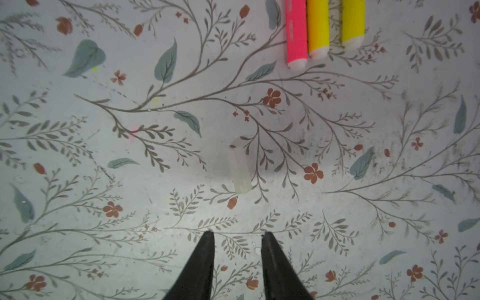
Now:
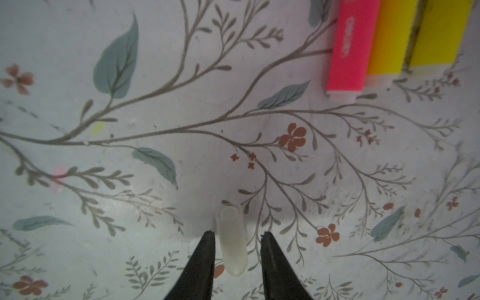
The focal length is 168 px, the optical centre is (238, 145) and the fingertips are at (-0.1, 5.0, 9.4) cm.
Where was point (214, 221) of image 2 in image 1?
[226, 160]
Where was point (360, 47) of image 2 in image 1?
[299, 34]
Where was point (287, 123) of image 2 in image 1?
[266, 89]
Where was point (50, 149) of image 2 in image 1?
[131, 115]
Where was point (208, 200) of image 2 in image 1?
[221, 145]
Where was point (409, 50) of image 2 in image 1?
[340, 34]
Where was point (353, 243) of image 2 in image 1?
[336, 180]
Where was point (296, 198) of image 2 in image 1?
[282, 142]
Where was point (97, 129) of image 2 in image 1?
[155, 101]
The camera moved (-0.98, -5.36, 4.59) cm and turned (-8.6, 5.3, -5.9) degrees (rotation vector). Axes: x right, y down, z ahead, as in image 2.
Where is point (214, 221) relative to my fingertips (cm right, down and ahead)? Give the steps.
In image 1: (226, 160)
Lens distortion: small
With the camera's turn undone = (226, 160) rotated by (8.6, -5.3, 5.9) degrees = (210, 133)
Shift in y = 133 − 221 = -88 px
Pixels from centre = 133 − 145 = -12 px
Depth = (focal length × move down − pixels from centre × move ahead) / shift = (168 × (-5.36) − (-12) × 4.59) / (-88) = (-900.48 − (-55.08)) / (-88) = -845.4 / (-88) = 9.6 cm
Right of the camera ≈ -1.4 cm
Down from the camera ≈ 4.0 cm
From the fingertips = (right, down, depth) − fingertips = (-1.4, 4.0, 9.6) − (-0.1, 5.0, 9.4) = (-1.3, -1.0, 0.2) cm
Would closing now pinch that exact spot? maybe
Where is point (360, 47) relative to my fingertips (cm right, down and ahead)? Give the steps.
In image 1: (299, 34)
Lens distortion: small
With the camera's turn undone = (299, 34) rotated by (8.6, -5.3, 5.9) degrees = (301, 5)
Shift in x = 301 − 360 = -59 px
Pixels from centre = 301 − 238 = 63 px
Depth = (focal length × move right − pixels from centre × move ahead) / shift = (168 × (-0.98) − 63 × 4.59) / (-59) = (-164.64 − 289.17) / (-59) = -453.81 / (-59) = 7.7 cm
Right of the camera ≈ 5.6 cm
Down from the camera ≈ -4.2 cm
From the fingertips = (right, down, depth) − fingertips = (5.6, -4.2, 7.7) − (-0.1, 5.0, 9.4) = (5.7, -9.2, -1.7) cm
Would closing now pinch that exact spot? no
